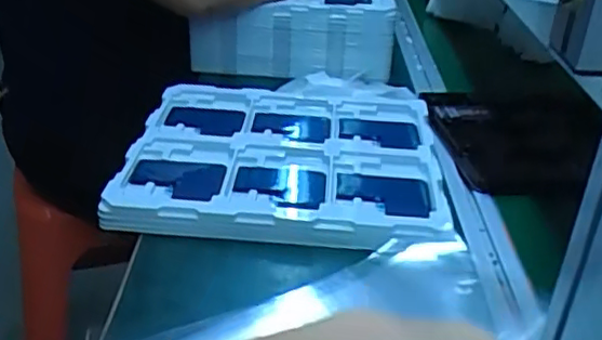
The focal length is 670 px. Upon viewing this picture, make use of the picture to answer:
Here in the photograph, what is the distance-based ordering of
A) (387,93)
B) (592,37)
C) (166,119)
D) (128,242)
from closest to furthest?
(592,37)
(166,119)
(387,93)
(128,242)

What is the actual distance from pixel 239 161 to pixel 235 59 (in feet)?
1.13

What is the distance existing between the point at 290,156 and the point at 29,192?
0.61 meters

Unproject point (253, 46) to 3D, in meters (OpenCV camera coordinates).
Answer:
(-0.070, -0.181, 0.973)

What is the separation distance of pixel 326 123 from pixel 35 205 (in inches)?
23.22

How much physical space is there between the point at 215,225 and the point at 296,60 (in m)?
0.44

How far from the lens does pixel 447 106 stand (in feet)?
2.88

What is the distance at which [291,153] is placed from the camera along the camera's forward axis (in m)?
0.72

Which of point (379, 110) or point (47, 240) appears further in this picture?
point (47, 240)

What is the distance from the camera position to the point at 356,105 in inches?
33.11

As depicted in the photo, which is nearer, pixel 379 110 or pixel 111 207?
pixel 111 207

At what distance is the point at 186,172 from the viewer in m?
0.69

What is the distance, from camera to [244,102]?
2.723ft

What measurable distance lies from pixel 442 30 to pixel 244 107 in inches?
22.89

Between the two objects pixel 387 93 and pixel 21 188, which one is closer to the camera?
pixel 387 93

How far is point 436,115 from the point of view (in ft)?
2.85

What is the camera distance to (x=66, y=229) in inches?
44.30

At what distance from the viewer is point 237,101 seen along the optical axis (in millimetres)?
839

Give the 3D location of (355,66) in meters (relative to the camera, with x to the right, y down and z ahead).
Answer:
(0.082, -0.157, 1.013)

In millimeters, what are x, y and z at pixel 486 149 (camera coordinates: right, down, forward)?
(221, -24, 796)

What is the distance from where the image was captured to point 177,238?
62.8 centimetres

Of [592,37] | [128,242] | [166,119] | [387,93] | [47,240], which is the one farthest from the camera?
[47,240]

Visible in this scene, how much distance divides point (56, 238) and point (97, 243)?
0.10 m
